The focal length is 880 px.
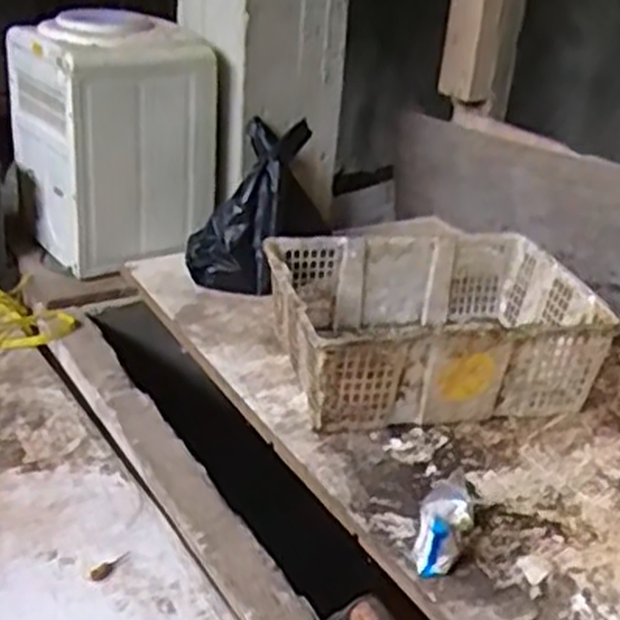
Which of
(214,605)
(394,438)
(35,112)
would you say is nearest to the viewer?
(214,605)

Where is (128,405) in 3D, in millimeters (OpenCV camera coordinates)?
(-272, 143, 1303)

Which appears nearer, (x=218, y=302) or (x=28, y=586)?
(x=28, y=586)

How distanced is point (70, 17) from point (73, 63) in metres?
0.247

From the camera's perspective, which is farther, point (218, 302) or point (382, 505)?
point (218, 302)

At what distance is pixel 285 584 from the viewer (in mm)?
1023

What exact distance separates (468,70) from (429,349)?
2.902ft

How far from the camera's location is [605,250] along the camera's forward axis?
5.492ft

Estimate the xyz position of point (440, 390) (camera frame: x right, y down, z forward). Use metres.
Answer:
(0.185, 0.114, 1.252)

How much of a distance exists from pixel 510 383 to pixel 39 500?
0.679m

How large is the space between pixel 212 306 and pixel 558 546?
0.728 m

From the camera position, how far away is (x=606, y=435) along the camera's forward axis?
4.270 feet

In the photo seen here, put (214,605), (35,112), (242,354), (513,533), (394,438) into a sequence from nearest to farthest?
(214,605) < (513,533) < (394,438) < (242,354) < (35,112)

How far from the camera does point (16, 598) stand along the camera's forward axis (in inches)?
38.37

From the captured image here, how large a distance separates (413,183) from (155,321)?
29.41 inches

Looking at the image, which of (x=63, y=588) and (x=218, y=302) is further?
(x=218, y=302)

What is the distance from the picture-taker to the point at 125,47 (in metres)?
1.546

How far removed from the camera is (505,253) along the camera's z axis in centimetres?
156.5

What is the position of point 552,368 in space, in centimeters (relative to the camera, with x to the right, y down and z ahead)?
(35.7, 8.6, 129.6)

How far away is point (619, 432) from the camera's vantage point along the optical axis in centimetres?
130.8

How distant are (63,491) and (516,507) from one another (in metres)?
0.594

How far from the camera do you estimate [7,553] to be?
1.023m

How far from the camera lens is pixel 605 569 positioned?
1041mm
